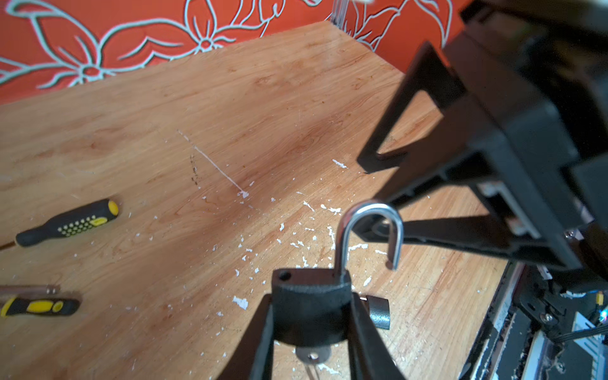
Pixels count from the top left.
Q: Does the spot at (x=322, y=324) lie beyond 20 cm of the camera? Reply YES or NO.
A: NO
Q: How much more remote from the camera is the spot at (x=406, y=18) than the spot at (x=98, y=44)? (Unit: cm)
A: ~20.3 cm
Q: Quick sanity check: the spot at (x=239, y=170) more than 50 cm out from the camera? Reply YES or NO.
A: NO
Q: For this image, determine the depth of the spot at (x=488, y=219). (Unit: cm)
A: ~9.0 cm
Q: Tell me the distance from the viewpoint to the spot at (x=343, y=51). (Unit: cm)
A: ~60.7 cm
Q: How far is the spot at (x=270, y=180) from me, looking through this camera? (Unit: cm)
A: ~35.2 cm
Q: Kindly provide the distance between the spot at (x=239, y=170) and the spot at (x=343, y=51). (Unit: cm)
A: ~46.6 cm
